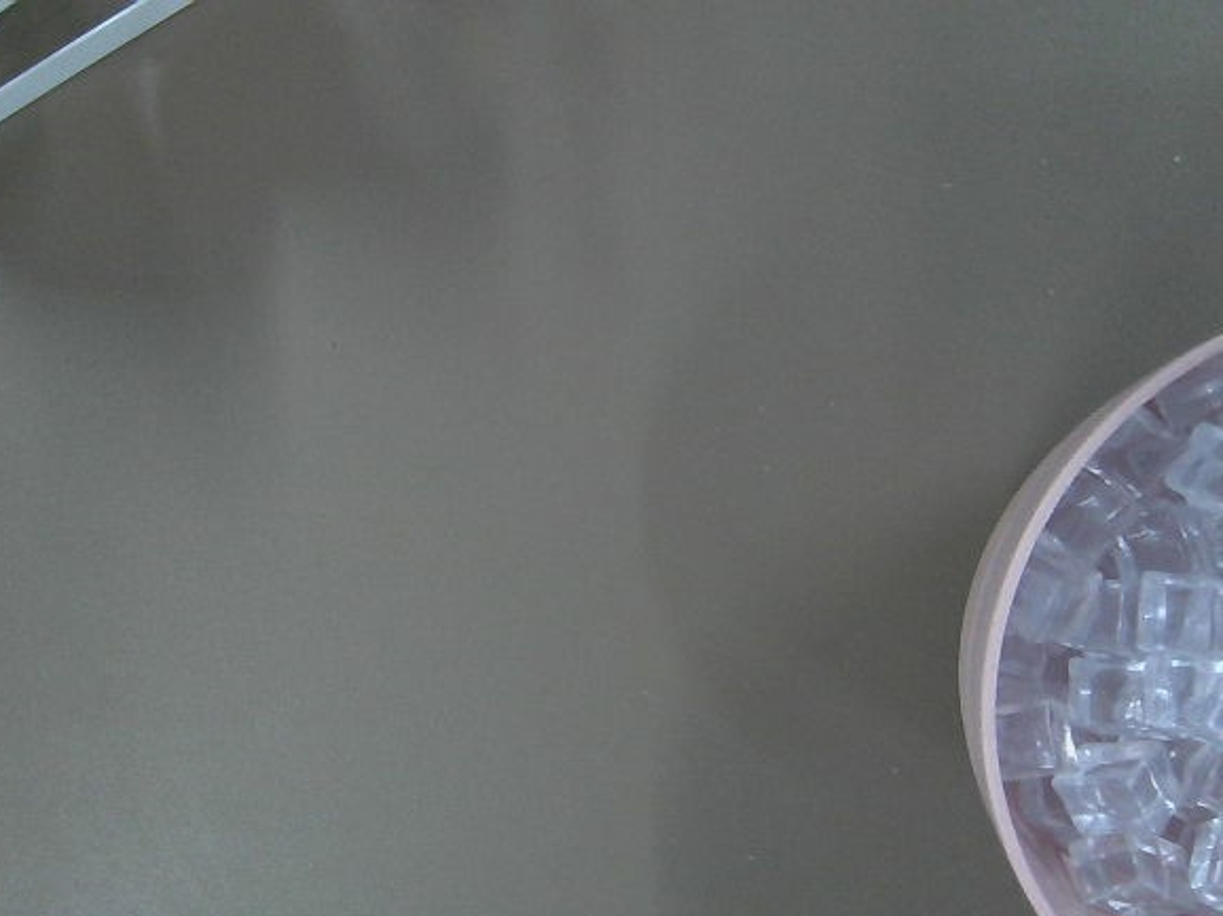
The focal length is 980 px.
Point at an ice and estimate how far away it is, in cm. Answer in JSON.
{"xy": [1130, 876], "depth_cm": 28.6}
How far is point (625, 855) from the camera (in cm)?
35.2
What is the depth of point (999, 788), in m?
0.248
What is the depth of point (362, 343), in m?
0.347
